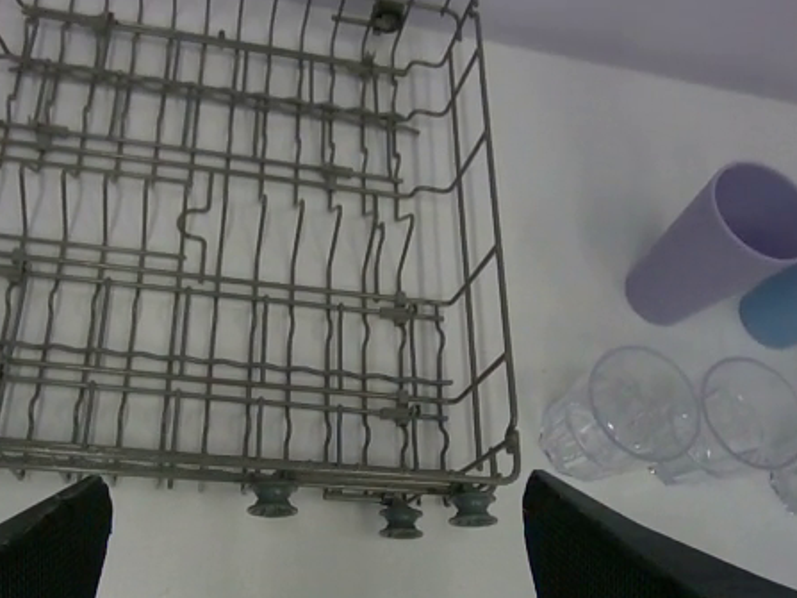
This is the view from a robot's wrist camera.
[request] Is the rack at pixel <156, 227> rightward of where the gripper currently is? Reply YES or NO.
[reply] NO
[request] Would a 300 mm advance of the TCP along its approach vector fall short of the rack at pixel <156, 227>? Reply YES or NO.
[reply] YES
